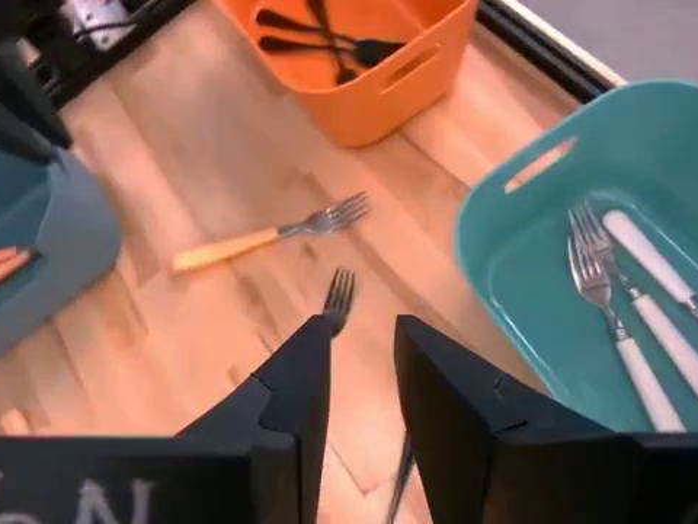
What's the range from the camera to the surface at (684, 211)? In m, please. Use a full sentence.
The camera sees the surface at (684, 211) at a depth of 0.357 metres.
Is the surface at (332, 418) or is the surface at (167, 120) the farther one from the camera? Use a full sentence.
Of the pair the surface at (332, 418) and the surface at (167, 120), the one farther out is the surface at (167, 120).
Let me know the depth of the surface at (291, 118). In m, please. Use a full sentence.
The picture puts the surface at (291, 118) at a depth of 0.491 metres.
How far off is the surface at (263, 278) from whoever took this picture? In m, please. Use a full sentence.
The surface at (263, 278) has a depth from the camera of 0.445 metres.
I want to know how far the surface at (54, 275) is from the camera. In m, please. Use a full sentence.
The surface at (54, 275) appears at a camera distance of 0.416 metres.
